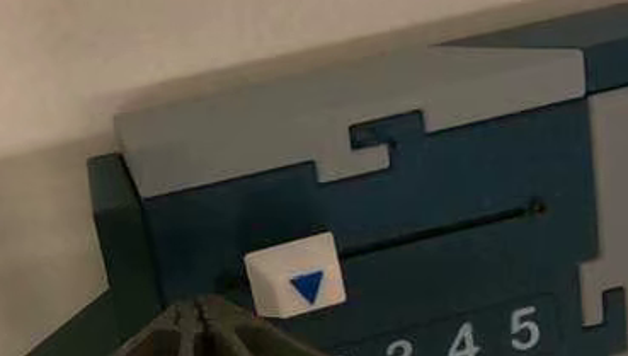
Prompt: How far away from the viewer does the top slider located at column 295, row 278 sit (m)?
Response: 0.148 m

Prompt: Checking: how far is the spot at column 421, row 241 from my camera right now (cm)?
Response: 16.9 cm

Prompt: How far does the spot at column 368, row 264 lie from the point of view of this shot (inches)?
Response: 6.5 in

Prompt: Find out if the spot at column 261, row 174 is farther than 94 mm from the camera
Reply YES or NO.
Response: YES

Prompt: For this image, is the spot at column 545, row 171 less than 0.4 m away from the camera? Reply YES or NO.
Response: YES

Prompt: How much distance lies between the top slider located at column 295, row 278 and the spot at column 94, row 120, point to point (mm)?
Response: 107 mm

